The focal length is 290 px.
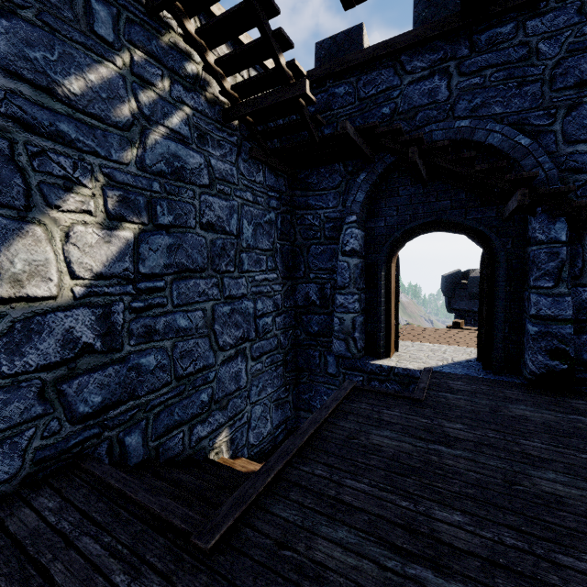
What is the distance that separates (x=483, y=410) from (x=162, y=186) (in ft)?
17.2

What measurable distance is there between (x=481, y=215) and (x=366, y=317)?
2.88 m

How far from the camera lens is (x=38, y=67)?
2717 millimetres

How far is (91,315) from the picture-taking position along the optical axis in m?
3.16

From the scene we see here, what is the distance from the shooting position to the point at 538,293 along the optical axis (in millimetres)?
4480

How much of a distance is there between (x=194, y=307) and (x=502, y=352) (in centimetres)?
530

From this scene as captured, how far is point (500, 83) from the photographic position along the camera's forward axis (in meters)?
4.66

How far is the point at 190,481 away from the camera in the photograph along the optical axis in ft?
10.9

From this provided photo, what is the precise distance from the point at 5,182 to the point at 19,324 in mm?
1248

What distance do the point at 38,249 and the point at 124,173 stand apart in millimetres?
1264

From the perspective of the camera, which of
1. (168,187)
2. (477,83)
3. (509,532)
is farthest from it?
(477,83)

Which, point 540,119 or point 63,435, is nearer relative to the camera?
point 63,435

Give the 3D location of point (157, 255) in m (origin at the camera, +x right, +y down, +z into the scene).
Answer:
(-1.78, -0.50, 3.83)

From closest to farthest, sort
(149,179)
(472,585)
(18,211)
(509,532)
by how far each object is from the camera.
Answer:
(472,585), (509,532), (18,211), (149,179)

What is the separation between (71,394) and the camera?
3.03 metres

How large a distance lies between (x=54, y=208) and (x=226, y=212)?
7.99ft

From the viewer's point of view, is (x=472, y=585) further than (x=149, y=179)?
No

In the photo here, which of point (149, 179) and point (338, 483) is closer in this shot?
point (338, 483)

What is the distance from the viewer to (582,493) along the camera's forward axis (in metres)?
2.52

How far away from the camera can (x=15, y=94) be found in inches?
102

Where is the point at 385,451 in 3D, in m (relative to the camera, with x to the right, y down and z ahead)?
(0.99, 1.70, 3.14)

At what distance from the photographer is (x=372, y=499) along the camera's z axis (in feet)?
8.23

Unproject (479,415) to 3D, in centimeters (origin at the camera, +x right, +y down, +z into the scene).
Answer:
(243, 160, 384)
